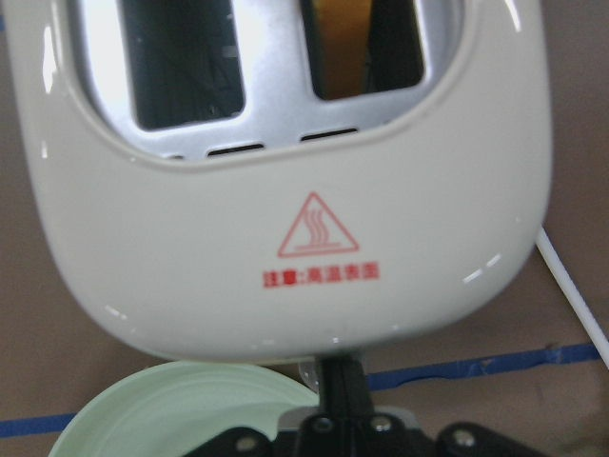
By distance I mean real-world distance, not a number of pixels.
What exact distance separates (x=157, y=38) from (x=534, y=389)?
25.4cm

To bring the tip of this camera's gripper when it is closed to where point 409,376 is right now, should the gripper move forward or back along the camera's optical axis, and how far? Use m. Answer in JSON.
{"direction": "forward", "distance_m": 0.090}

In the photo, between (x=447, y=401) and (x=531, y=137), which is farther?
(x=447, y=401)

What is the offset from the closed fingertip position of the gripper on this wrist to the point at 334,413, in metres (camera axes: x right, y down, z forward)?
(-0.004, -0.010, -0.042)

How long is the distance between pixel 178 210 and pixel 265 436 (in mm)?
59

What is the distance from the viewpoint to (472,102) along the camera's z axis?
0.10 meters

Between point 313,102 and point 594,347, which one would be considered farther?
point 594,347

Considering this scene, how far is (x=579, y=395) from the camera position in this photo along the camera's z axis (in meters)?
0.24

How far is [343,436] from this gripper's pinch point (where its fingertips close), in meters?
0.05

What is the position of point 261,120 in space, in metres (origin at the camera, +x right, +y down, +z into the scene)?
(-0.011, -0.024, 0.102)

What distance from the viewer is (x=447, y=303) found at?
10.0cm

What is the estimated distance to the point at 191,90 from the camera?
13.4 cm

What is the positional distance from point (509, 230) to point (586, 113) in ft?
0.64

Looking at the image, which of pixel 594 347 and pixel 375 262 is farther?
pixel 594 347

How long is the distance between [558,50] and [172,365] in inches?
10.88

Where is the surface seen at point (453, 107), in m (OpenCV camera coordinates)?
(0.032, -0.026, 0.097)

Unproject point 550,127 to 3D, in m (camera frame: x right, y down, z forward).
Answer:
(0.055, -0.023, 0.101)

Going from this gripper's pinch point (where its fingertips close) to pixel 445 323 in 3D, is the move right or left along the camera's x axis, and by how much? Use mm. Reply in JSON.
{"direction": "right", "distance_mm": 21}

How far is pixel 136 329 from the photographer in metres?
0.10

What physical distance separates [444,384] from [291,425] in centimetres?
14.0

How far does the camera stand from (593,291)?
0.804ft

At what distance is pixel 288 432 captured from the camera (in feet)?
0.39

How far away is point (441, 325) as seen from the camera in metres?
0.10

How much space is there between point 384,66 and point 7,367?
0.922ft

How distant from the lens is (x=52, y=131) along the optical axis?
10.1 cm
